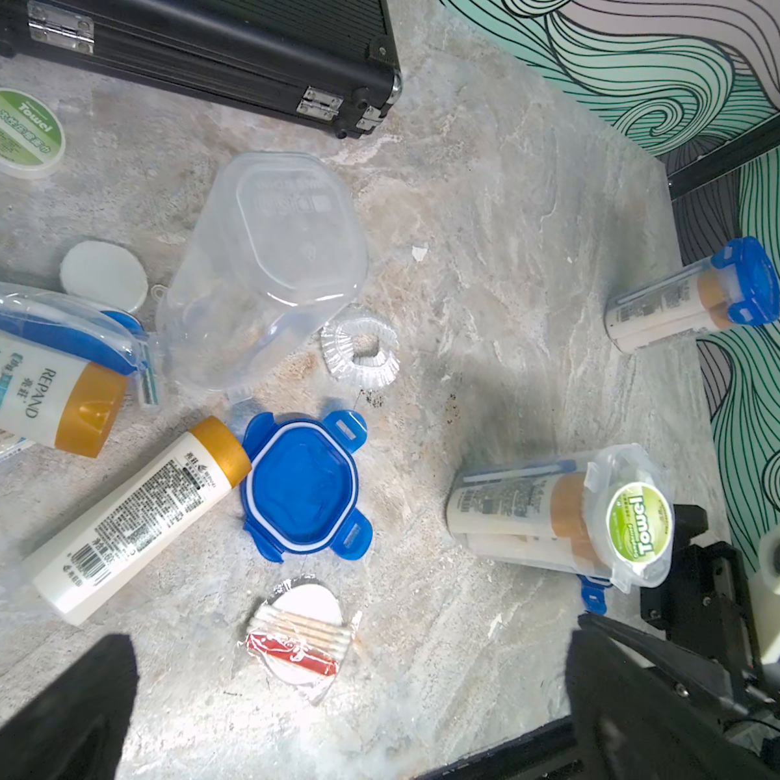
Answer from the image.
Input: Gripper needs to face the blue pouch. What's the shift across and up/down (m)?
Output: left: 0.156 m, then up: 0.025 m
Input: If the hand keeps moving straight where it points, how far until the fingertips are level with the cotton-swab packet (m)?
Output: ~0.128 m
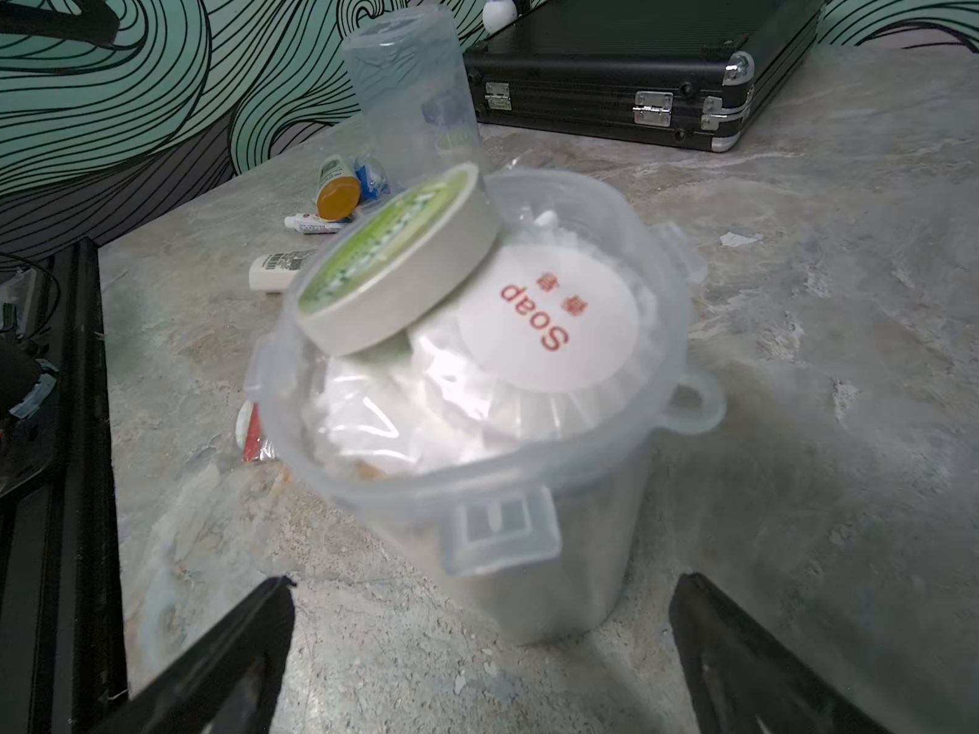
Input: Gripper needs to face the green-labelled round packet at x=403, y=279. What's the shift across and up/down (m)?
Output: left: 0.014 m, then up: 0.066 m
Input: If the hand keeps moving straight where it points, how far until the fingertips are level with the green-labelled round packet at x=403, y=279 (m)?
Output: ~0.014 m
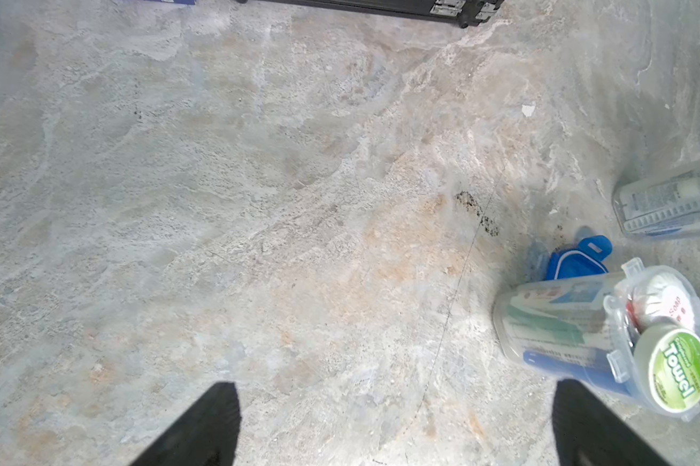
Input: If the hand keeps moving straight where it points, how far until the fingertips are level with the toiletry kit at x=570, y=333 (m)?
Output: ~0.113 m
